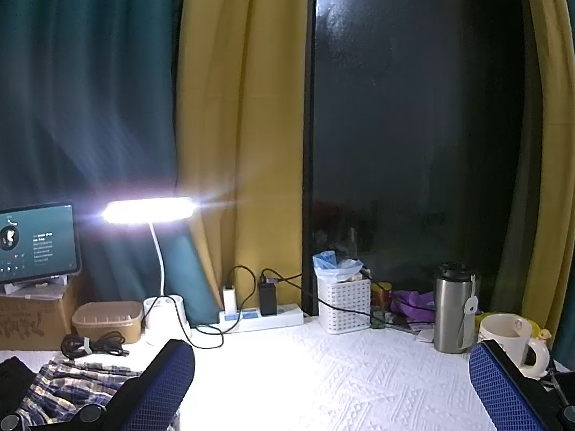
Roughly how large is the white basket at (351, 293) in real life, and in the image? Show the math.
Physical size ≈ 11.0 cm
Opposite edges: (318, 306), (370, 306)
Apparent size = 370 - 318 = 52 px
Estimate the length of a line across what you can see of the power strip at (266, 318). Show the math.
Physical size ≈ 19.3 cm
Opposite edges: (218, 324), (304, 315)
Apparent size = sqrt((304 - 218)^2 + (324 - 315)^2) = 86 px
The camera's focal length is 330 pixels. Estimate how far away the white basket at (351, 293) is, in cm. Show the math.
Distance = focal length * physical size / apparent size = 330 * 11.0 / 52 = 69.8 cm
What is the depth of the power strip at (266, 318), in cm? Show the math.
Distance = focal length * physical size / apparent size = 330 * 19.3 / 86 = 74.1 cm
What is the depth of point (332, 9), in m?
0.654
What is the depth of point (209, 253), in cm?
66.7
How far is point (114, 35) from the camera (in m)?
0.456
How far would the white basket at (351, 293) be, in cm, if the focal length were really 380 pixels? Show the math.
Distance = focal length * physical size / apparent size = 380 * 11.0 / 52 = 80.4 cm
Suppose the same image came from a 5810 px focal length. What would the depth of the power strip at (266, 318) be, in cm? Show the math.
Distance = focal length * physical size / apparent size = 5810 * 19.3 / 86 = 1303.9 cm
